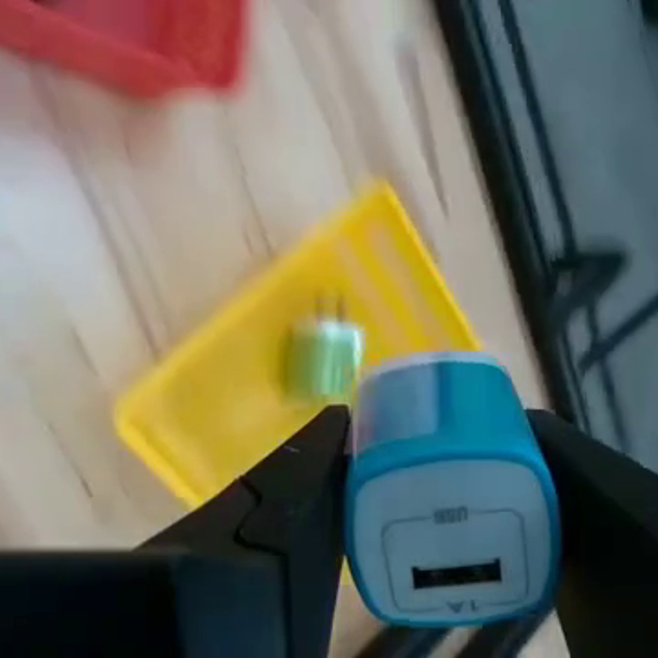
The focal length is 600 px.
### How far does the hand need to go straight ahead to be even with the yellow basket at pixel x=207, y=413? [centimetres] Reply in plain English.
13.8 centimetres from the fingertips.

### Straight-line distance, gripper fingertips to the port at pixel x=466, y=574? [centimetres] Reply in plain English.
3.2 centimetres, roughly.

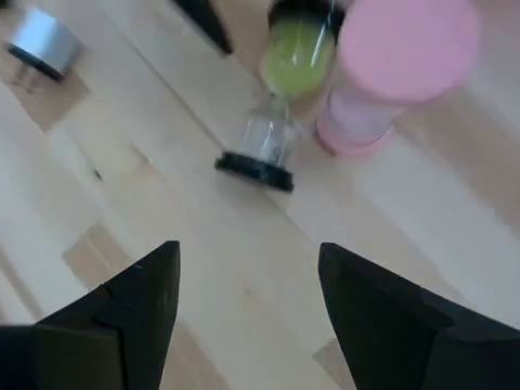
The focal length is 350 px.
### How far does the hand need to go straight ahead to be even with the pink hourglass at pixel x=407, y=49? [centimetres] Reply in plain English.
3.0 centimetres from the fingertips.

